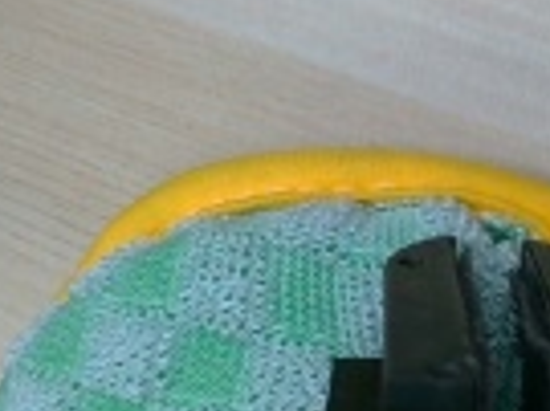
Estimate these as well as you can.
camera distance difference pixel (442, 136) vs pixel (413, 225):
1.2 in
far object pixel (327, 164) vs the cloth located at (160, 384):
Pixel (327, 164)
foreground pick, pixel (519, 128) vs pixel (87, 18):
Pixel (519, 128)
